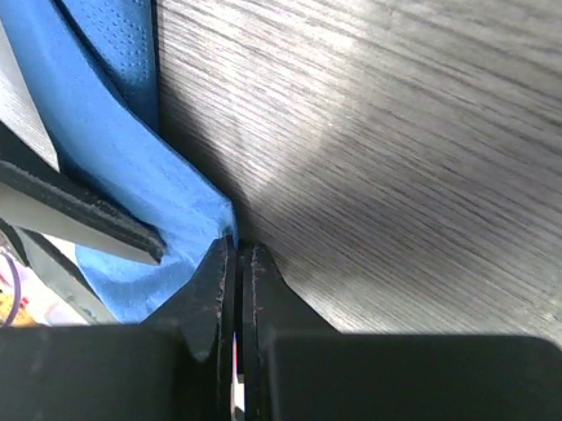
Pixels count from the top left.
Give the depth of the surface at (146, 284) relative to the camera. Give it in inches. About 7.2 in.
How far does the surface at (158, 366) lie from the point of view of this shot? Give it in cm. It's roughly 3.5 cm from the lens.
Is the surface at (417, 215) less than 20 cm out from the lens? Yep.
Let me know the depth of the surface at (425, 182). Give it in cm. Maybe 9.1 cm.
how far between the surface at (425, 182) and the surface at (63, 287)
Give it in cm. roughly 41.2 cm
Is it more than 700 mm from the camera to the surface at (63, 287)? Nope.
